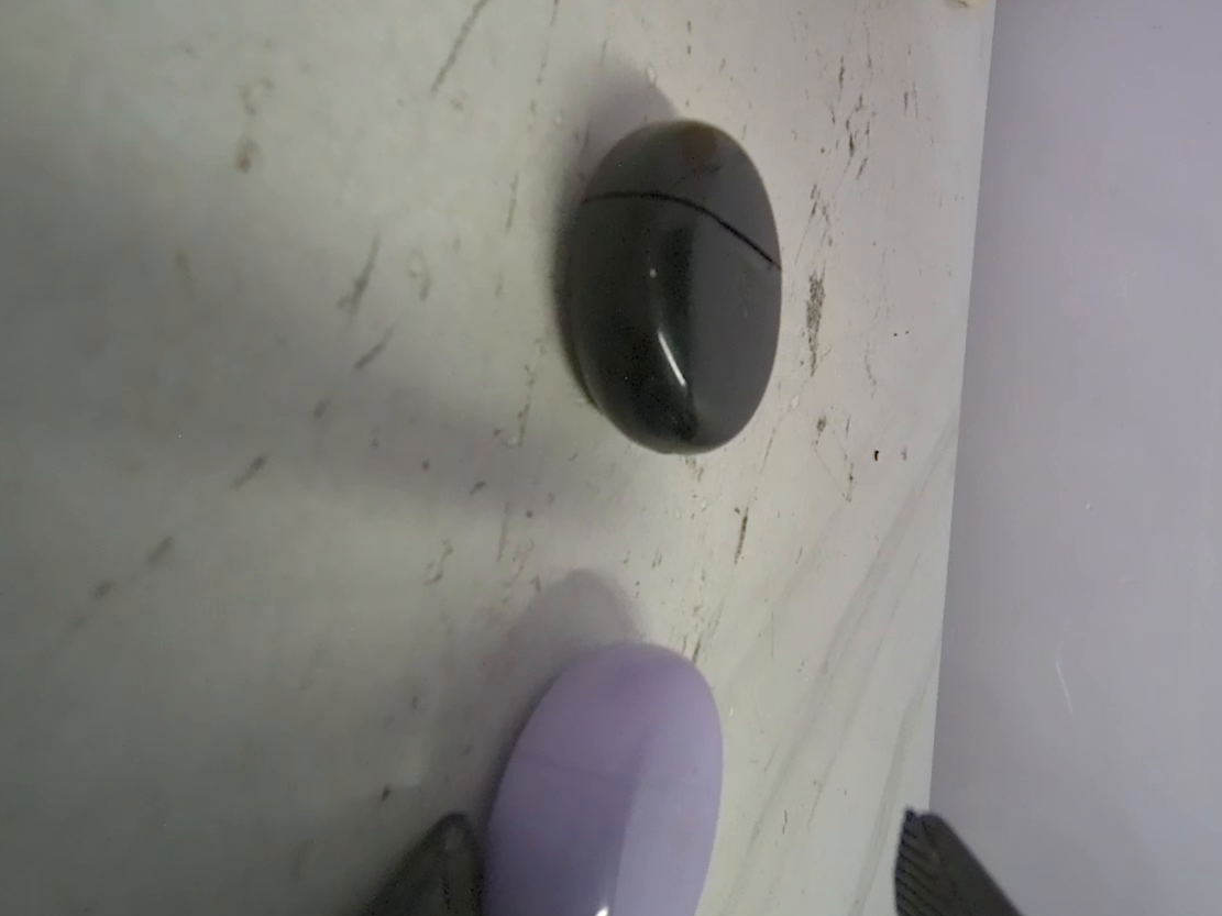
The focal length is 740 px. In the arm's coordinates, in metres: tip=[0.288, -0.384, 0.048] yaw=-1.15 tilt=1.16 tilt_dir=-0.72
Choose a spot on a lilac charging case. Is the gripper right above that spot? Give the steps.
Lilac charging case: pixel (606, 802)
Spot straight below the gripper: (632, 849)
Gap right in the image ~ -0.003 m
Gap up in the image ~ 0.007 m
Image right, in the arm's axes = (cos(yaw), sin(yaw)) = (cos(-1.15), sin(-1.15)) = (0.408, -0.913)
Image up, in the arm's axes = (-sin(yaw), cos(yaw)) = (0.913, 0.408)
Move = gap right * image right + gap up * image up = -0.003 * (0.408, -0.913) + 0.007 * (0.913, 0.408) = (0.005, 0.006) m
Target = tip + move = (0.288, -0.384) + (0.005, 0.006) = (0.293, -0.378) m
Distance to move = sqrt(0.005**2 + 0.006**2) = 0.008 m
Lined up (within 0.02 m)? 0.008 < 0.02, so yes
